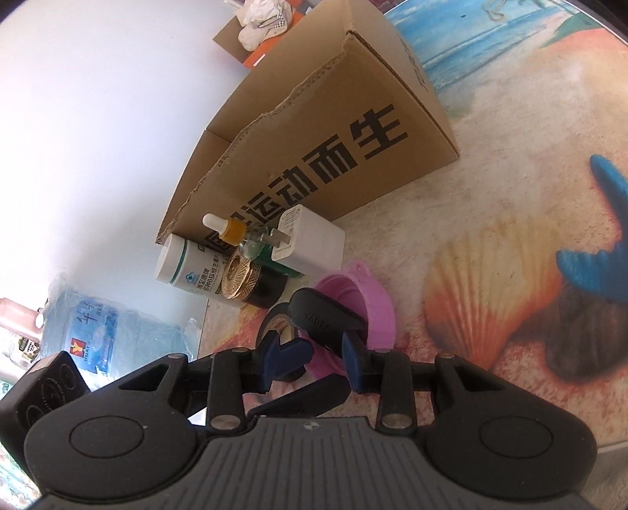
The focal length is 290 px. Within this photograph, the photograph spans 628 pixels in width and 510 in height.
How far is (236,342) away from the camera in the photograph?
308 millimetres

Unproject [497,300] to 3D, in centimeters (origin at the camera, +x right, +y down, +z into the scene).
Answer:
(9.2, 1.6, 12.5)

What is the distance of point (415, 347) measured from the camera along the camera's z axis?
0.500ft

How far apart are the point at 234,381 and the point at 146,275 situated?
0.888 meters

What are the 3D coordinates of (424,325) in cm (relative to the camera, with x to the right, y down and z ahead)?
(6.3, 3.2, 15.3)

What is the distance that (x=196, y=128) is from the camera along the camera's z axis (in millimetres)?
1023

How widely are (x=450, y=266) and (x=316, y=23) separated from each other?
0.972ft

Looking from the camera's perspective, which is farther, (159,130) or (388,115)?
(159,130)

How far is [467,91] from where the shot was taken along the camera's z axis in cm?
17.9

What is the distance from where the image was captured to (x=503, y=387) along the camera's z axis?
6.2cm

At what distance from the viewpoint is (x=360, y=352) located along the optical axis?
102mm

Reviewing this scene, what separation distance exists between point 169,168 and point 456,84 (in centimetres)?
98.8

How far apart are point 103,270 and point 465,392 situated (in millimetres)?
933

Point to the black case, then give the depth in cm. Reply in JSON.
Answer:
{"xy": [326, 322], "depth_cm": 15.4}

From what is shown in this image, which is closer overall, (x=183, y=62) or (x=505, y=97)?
(x=505, y=97)

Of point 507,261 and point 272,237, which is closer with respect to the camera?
point 507,261

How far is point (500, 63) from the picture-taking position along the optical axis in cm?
15.7

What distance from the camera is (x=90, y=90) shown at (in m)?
0.715
